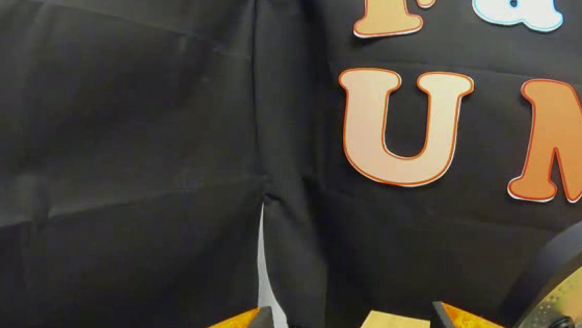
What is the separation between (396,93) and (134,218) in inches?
25.83

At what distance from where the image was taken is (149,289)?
592 millimetres

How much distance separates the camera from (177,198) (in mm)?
680

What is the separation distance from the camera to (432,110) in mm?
710

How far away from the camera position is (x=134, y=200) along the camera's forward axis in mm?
578

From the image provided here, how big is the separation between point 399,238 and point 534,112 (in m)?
0.491

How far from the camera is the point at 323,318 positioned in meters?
1.033

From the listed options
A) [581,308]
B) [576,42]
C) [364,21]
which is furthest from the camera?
[364,21]

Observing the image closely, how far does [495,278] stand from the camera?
0.658 metres

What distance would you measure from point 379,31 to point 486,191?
52.1cm

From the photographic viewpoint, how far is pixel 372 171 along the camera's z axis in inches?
32.00

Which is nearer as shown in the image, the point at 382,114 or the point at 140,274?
the point at 140,274

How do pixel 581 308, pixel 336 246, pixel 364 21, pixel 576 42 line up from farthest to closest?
pixel 336 246, pixel 364 21, pixel 576 42, pixel 581 308

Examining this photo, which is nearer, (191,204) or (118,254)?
(118,254)

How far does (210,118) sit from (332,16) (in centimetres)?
45.3

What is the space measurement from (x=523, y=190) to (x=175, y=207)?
2.519ft

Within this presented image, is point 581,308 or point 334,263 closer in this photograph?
point 581,308

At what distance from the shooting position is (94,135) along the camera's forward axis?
50.0cm

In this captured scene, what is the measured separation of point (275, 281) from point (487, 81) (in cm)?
91.8

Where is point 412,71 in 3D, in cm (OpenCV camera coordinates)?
(28.3, -25.5, 72.9)

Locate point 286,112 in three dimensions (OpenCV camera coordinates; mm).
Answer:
(-16, -167, 954)

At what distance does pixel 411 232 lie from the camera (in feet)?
2.573

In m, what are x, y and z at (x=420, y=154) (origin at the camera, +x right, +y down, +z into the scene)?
(0.303, -0.026, 0.739)
